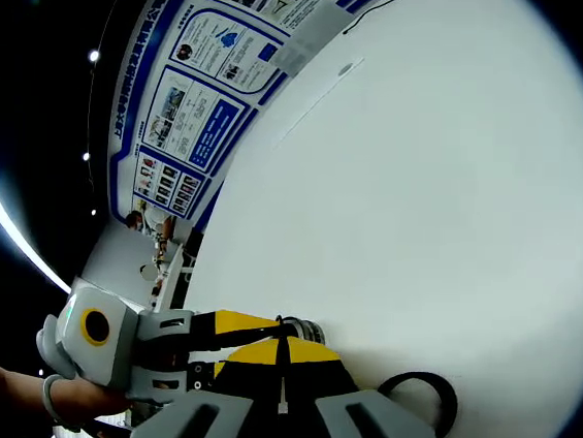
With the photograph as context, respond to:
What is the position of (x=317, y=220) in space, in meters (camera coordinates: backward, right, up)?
(-0.207, 0.024, -0.001)

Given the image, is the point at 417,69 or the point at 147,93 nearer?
the point at 417,69

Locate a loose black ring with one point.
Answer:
[451,402]

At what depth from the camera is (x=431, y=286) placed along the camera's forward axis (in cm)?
9.1

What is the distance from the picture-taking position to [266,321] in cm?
13.9

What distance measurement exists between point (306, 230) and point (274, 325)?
0.102 meters

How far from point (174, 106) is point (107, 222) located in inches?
129.05

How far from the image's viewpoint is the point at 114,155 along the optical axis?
96.97 inches

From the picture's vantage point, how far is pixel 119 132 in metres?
2.180

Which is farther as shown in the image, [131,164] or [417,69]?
[131,164]

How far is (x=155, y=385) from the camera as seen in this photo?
100 mm

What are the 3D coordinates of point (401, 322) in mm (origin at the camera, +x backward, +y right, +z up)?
(-95, 59, -53)

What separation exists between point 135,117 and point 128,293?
321.3 centimetres

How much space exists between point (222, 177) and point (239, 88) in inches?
50.41

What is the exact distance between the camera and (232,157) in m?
2.604

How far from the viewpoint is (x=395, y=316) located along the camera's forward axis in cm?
10.0

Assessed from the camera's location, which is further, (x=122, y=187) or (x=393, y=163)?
(x=122, y=187)

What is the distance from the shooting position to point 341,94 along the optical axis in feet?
1.026
